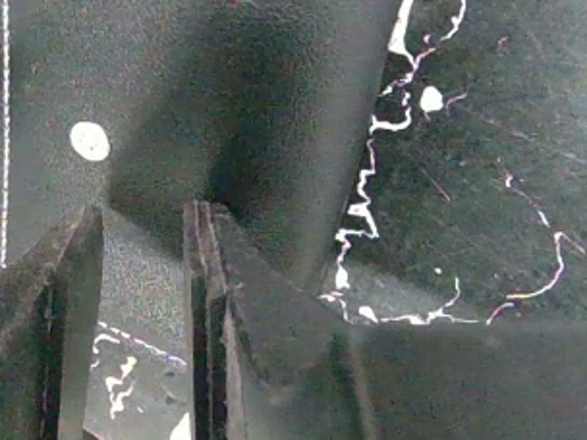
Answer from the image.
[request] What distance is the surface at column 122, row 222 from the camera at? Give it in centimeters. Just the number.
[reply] 16.0
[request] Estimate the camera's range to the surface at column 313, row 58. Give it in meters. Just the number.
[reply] 0.125
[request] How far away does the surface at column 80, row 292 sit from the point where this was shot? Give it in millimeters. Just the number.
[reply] 111
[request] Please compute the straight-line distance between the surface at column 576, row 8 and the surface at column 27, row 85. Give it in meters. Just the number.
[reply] 0.101
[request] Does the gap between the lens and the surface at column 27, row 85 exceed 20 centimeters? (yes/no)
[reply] no
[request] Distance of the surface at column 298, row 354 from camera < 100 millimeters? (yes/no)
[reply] yes
